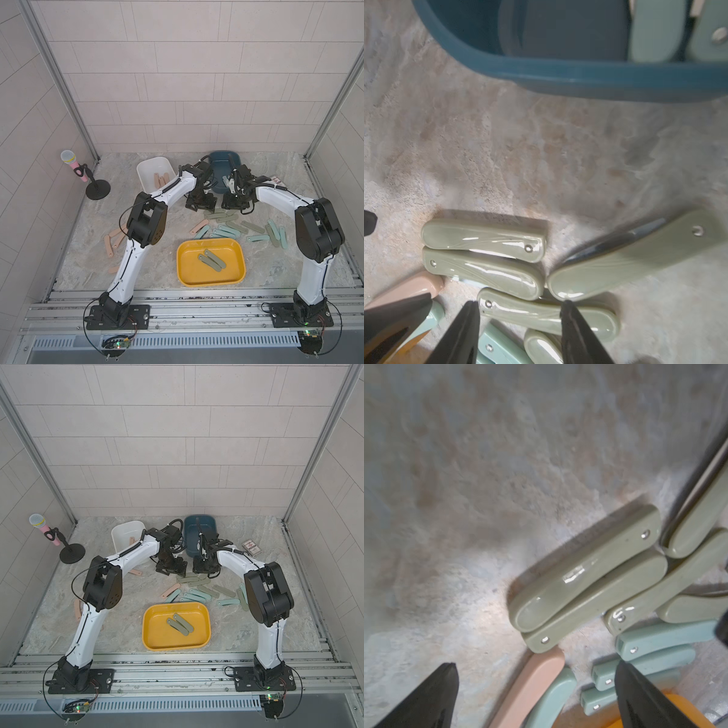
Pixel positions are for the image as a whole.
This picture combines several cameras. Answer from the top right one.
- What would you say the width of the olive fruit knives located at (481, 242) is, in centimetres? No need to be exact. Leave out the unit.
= 2
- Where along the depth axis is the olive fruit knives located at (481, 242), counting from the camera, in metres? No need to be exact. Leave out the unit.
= 0.16
